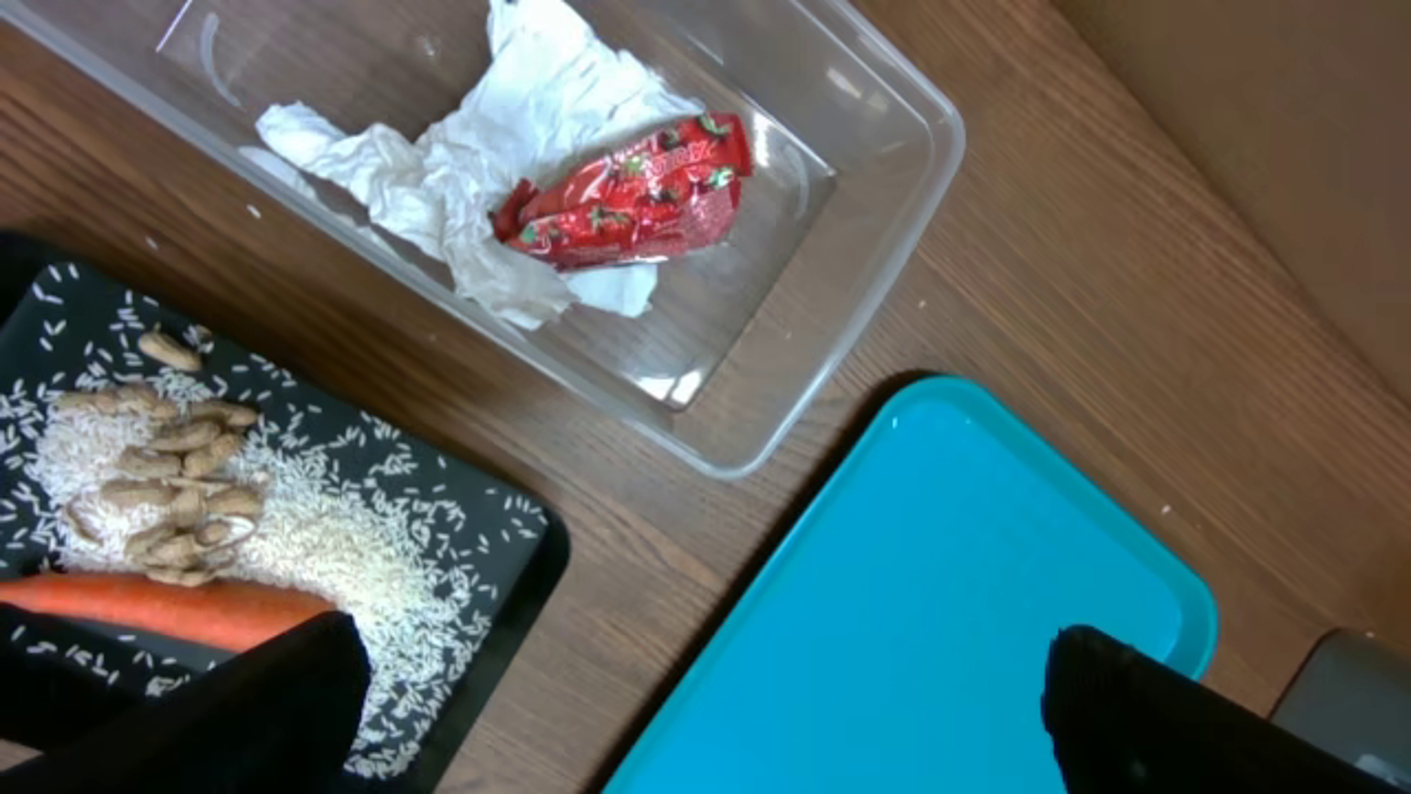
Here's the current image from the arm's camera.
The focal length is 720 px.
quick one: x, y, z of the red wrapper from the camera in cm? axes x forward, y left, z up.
(30.8, 2.8, 8.3)
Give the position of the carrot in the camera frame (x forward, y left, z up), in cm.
(32.0, 21.8, -9.8)
